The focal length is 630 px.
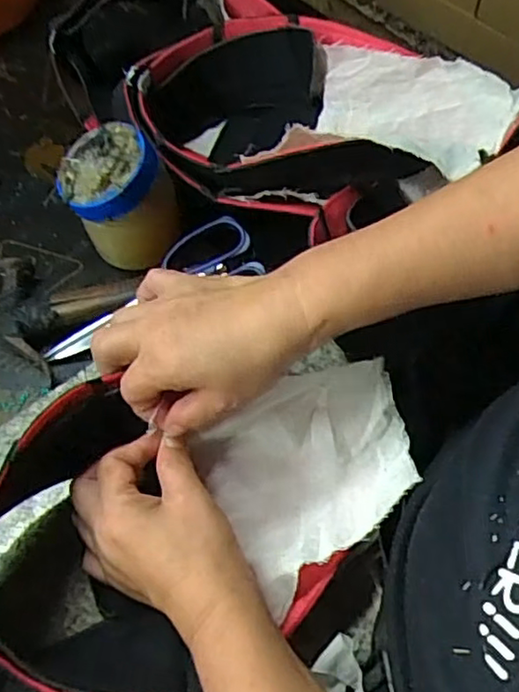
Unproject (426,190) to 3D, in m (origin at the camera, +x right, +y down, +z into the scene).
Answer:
(0.135, -0.125, 0.506)

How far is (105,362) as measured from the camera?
1.220 ft

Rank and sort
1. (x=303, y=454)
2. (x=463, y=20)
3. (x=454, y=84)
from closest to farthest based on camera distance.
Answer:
(x=303, y=454) → (x=454, y=84) → (x=463, y=20)

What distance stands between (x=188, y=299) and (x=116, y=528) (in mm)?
130

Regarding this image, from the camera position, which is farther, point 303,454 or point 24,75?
point 24,75

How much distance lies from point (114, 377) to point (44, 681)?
161 mm

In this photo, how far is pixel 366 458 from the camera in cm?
40.4

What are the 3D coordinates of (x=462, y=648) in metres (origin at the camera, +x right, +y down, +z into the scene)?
(0.080, 0.119, 0.251)

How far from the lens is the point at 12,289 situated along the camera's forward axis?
0.510m

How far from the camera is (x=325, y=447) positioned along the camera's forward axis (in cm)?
41.3

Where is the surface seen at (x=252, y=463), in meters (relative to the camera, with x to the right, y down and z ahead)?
(-0.005, 0.077, 0.415)

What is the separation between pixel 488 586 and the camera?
23.7 centimetres

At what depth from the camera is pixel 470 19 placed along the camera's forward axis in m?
1.024

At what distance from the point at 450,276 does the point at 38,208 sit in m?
0.415

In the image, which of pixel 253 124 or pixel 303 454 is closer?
pixel 303 454

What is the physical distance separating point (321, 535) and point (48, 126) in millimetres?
502

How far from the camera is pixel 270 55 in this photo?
0.538m

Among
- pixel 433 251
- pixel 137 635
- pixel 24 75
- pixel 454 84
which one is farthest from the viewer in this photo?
pixel 24 75

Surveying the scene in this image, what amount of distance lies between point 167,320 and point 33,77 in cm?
47.9

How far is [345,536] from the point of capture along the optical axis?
36.0cm

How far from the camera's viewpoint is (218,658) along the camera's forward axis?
0.302 meters

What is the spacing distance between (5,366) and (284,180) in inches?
10.36

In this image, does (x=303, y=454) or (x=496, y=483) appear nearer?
(x=496, y=483)
